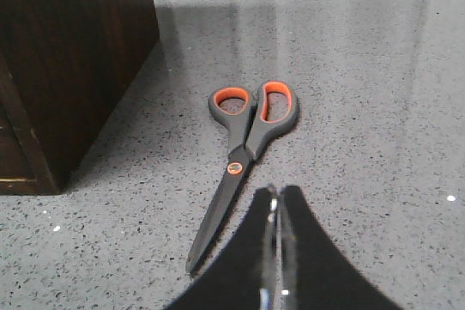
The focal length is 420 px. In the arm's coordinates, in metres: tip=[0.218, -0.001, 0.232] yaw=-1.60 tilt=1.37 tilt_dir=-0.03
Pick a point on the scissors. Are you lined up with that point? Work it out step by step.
Scissors: pixel (249, 126)
Going straight down, the gripper lands: below the image
Gap right in the image ≈ -0.025 m
Gap up in the image ≈ 0.194 m
Image right, in the arm's axes = (cos(yaw), sin(yaw)) = (cos(-1.60), sin(-1.60)) = (-0.029, -1.000)
Image up, in the arm's axes = (-sin(yaw), cos(yaw)) = (1.000, -0.029)
Move = gap right × image right + gap up × image up = -0.025 × (-0.029, -1.000) + 0.194 × (1.000, -0.029) = (0.195, 0.019) m
Target = tip + move = (0.218, -0.001) + (0.195, 0.019) = (0.413, 0.018) m
Distance to move = √(0.195² + 0.019²) = 0.196 m
Lined up (within 0.02 m)? 0.196 ≥ 0.02, so no
